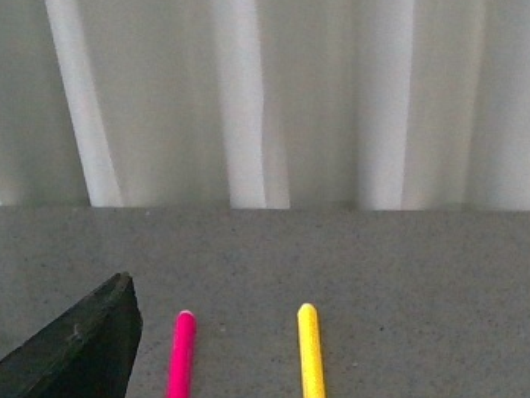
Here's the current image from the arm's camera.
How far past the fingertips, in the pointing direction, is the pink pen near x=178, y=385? 0.215 m.
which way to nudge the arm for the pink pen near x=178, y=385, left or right Left.
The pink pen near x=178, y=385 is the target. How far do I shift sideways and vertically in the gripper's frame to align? Left by 0.115 m, down by 0.285 m.
